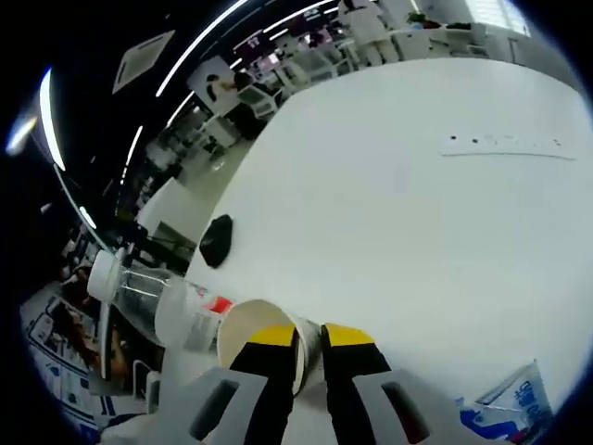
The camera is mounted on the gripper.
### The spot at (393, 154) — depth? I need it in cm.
23.6

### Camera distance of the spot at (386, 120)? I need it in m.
0.285

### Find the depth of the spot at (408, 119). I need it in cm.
26.0

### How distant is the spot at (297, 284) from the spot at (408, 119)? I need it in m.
0.313

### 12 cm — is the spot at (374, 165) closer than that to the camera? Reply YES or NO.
NO

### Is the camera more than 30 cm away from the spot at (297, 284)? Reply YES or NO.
NO

